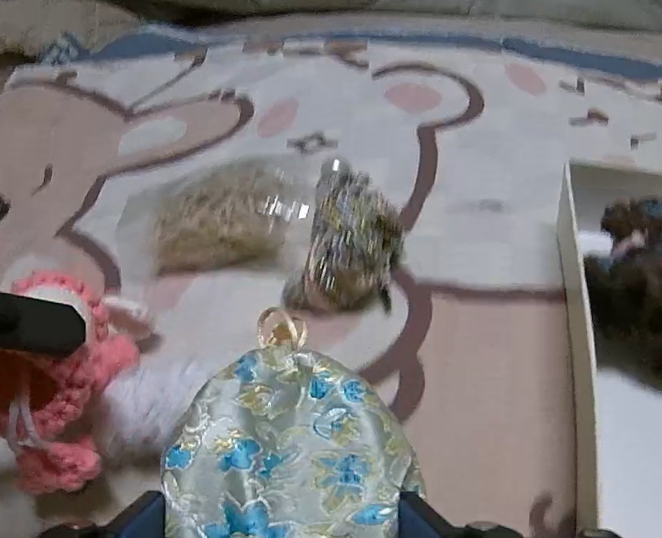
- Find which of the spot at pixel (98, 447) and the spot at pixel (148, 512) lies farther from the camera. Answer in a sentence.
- I'd go with the spot at pixel (98, 447).
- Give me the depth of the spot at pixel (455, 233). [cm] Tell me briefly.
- Depth: 30.0cm.
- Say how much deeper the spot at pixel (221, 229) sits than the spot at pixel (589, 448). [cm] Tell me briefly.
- By about 12.3cm.
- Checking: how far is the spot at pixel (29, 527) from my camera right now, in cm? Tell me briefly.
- Maybe 19.8cm.
